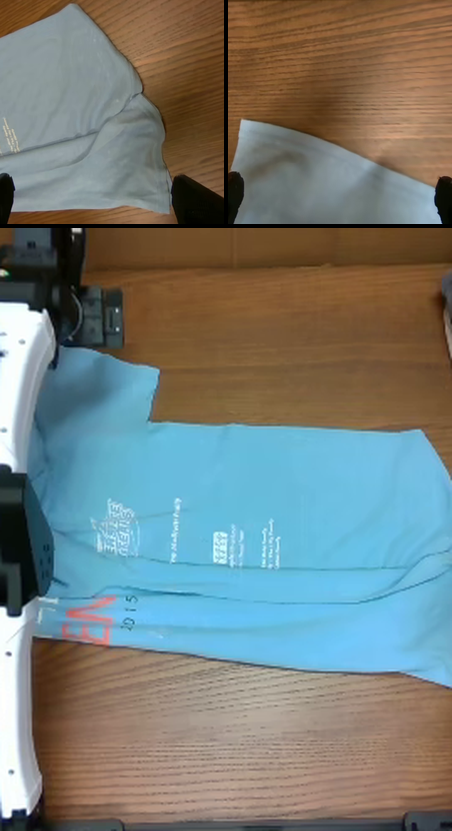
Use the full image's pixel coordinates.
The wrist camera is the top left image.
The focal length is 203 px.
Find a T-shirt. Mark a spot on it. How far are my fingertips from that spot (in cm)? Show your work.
Where the fingertips would meet: at (91, 185), depth ≈ 9.5 cm
T-shirt: at (38, 106), depth ≈ 34.7 cm
Ahead = object depth - fingertip depth = 34.7 - 9.5 = 25.2 cm
Right of the fingertips ≈ -9.2 cm
Down from the fingertips ≈ -4.3 cm
Total distance = sqrt(ahead^2 + right^2 + down^2) = sqrt(25.2^2 + (-9.2)^2 + (-4.3)^2) = 27.2 cm
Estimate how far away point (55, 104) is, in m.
0.337
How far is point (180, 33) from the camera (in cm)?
26.1
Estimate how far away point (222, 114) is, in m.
0.266
